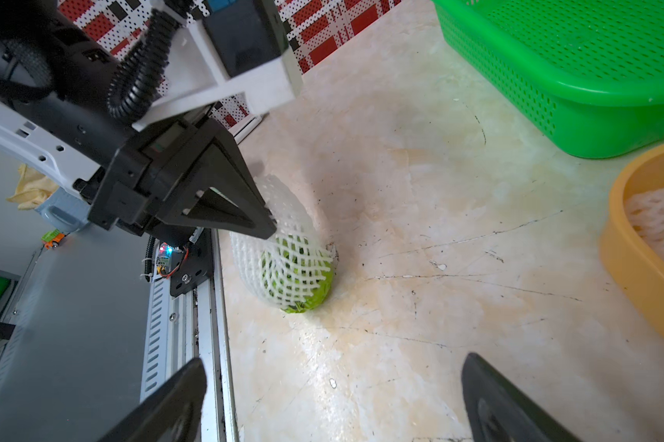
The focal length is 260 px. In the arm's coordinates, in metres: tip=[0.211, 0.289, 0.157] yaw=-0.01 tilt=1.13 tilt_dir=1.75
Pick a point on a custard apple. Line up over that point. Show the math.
Custard apple: pixel (309, 301)
Spot straight below the gripper: (399, 404)
Gap right in the picture: about -0.073 m
Gap up in the picture: about 0.081 m
Picture right, in the arm's axes = (cos(yaw), sin(yaw)) = (cos(-0.01), sin(-0.01)) = (1.000, -0.010)
Picture up, in the arm's axes = (-sin(yaw), cos(yaw)) = (0.010, 1.000)
Move = gap right * picture right + gap up * picture up = -0.073 * (1.000, -0.010) + 0.081 * (0.010, 1.000) = (-0.072, 0.082) m
New position = tip + move = (0.211, 0.289) + (-0.072, 0.082) = (0.139, 0.371) m
Distance to move = sqrt((-0.072)^2 + 0.082^2) = 0.109 m
Lined up before the move (within 0.02 m)? 0.109 >= 0.02, so no
